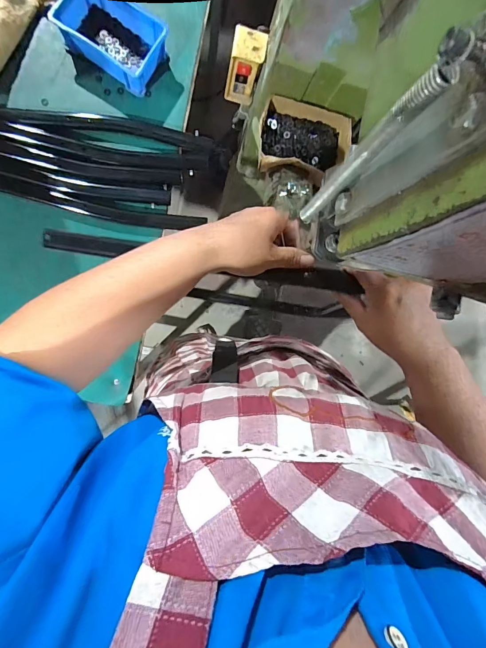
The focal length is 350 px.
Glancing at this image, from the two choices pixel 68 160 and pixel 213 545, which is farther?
pixel 68 160

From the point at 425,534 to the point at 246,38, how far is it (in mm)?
634

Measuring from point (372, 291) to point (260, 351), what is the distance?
168 millimetres

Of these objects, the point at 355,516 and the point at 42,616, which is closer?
the point at 42,616

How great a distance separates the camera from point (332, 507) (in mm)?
185

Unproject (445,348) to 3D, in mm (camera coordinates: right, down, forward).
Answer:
(201, 24, 343)

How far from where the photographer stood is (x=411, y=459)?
8.93 inches

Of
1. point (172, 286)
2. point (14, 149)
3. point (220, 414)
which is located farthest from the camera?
point (14, 149)

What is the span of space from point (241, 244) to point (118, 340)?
5.60 inches

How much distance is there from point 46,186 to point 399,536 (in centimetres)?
62.9

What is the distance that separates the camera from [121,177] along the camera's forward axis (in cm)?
57.0

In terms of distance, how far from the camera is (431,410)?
1.123ft

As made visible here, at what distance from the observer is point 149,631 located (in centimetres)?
14.1

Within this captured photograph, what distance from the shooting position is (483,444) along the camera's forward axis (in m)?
0.326

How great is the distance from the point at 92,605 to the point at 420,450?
210 millimetres

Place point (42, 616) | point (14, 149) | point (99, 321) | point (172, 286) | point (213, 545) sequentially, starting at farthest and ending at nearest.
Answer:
1. point (14, 149)
2. point (172, 286)
3. point (99, 321)
4. point (213, 545)
5. point (42, 616)

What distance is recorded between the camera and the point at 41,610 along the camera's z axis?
141 mm

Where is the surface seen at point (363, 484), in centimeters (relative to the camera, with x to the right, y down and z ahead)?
(6.8, 9.1, 19.6)

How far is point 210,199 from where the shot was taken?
1.294 meters

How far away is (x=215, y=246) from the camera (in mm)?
315

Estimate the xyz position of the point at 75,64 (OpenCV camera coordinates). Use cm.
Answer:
(-26.8, -41.7, 55.4)

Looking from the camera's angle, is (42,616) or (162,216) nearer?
(42,616)

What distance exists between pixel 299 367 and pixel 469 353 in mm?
1368
